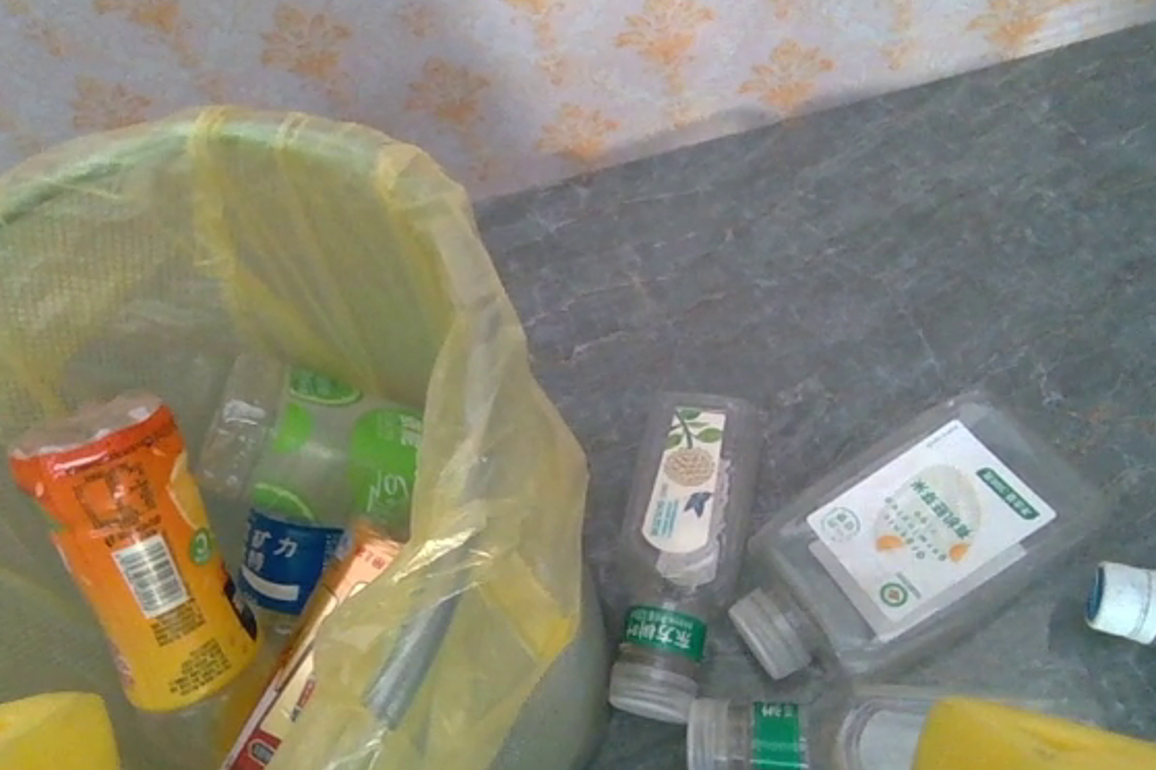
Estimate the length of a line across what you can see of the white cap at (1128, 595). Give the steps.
Real size ≈ 3.0 cm
Edges: (1121, 637), (1134, 568)
Size in pixels = √((1134 − 1121)² + (637 − 568)²) = 70 px
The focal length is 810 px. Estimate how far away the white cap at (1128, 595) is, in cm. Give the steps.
Distance from the camera = focal length × real size ÷ size in pixels = 810 × 3.0 ÷ 70 = 34.7 cm
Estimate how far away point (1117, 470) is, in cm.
39.8
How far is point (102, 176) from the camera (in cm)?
29.0
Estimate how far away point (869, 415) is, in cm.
44.9
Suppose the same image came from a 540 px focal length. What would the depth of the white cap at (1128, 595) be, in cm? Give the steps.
Distance from the camera = focal length × real size ÷ size in pixels = 540 × 3.0 ÷ 70 = 23.1 cm
